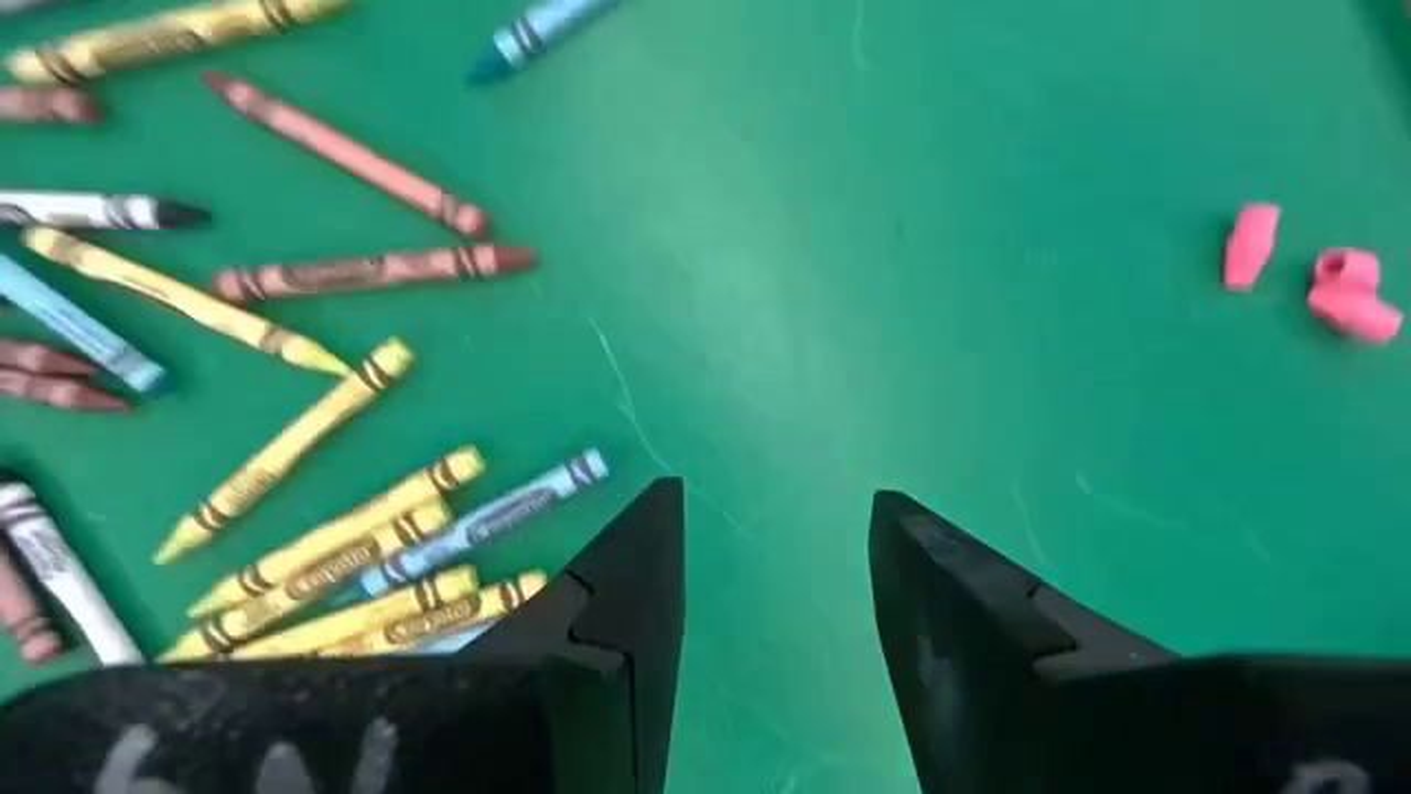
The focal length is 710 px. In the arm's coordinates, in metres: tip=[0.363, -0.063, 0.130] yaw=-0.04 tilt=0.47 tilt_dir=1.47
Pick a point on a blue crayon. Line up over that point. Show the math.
Blue crayon: pixel (27, 290)
Where the gripper would land: (738, 499)
Error right in the image ≈ -0.195 m
Error up in the image ≈ 0.056 m
Image right, in the arm's axes = (cos(yaw), sin(yaw)) = (cos(-0.04), sin(-0.04)) = (0.999, -0.040)
Image up, in the arm's axes = (-sin(yaw), cos(yaw)) = (0.040, 0.999)
Move = error right × image right + error up × image up = -0.195 × (0.999, -0.040) + 0.056 × (0.040, 0.999) = (-0.193, 0.064) m
Target = tip + move = (0.363, -0.063) + (-0.193, 0.064) = (0.170, 0.001) m
Distance to move = √((-0.193)² + 0.064²) = 0.203 m
Lined up to begin with (within 0.02 m)? 0.203 ≥ 0.02, so no
